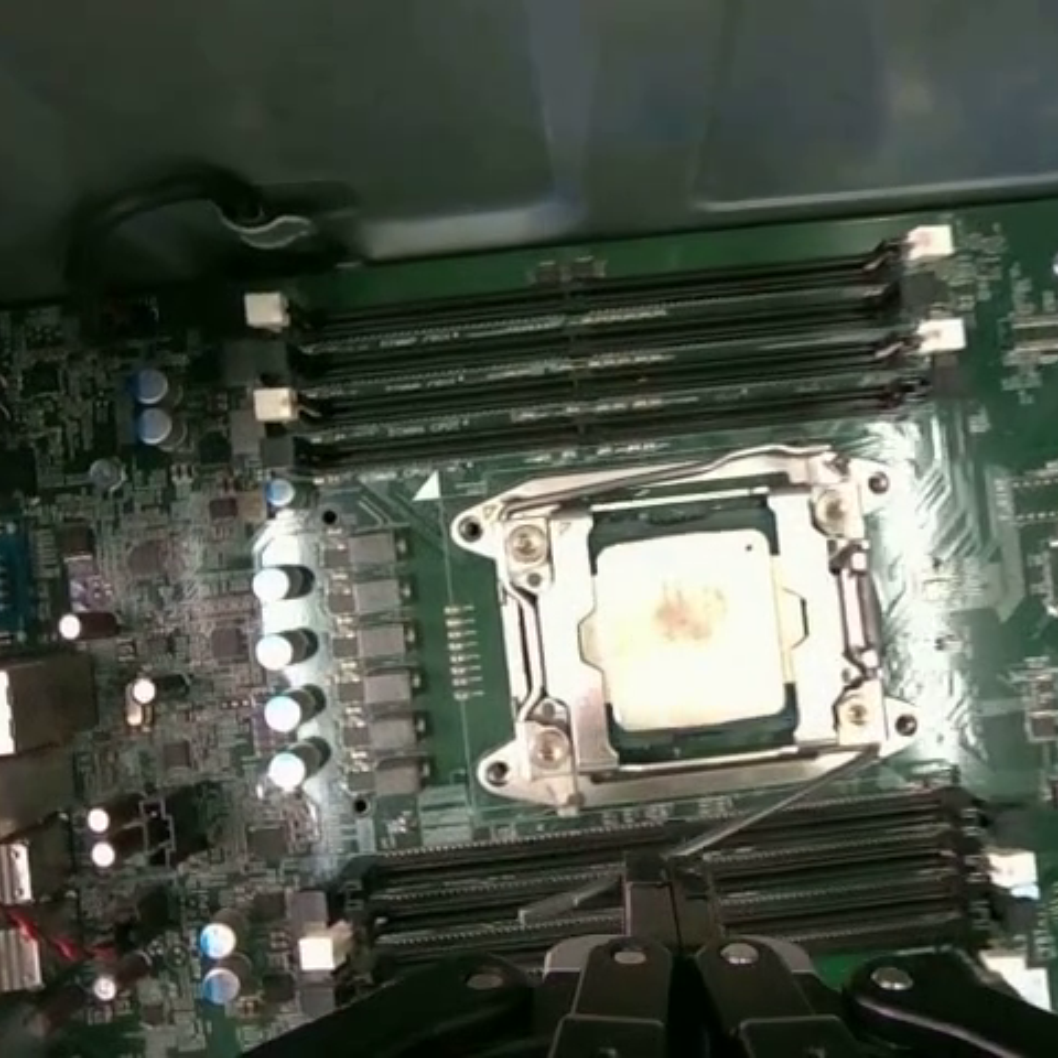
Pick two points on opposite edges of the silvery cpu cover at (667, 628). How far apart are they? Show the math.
Real size ≈ 8.4 cm
Endpoints: (504, 651), (876, 601)
Apparent size = √((876 − 504)² + (651 − 601)²) = 375 px
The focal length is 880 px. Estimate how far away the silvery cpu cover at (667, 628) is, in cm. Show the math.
Depth = focal length × real size ÷ apparent size = 880 × 8.4 ÷ 375 = 19.7 cm
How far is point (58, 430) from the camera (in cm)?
19.9
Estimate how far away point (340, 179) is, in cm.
17.0
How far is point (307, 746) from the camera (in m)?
0.196
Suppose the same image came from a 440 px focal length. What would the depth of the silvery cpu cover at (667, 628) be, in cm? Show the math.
Depth = focal length × real size ÷ apparent size = 440 × 8.4 ÷ 375 = 9.9 cm
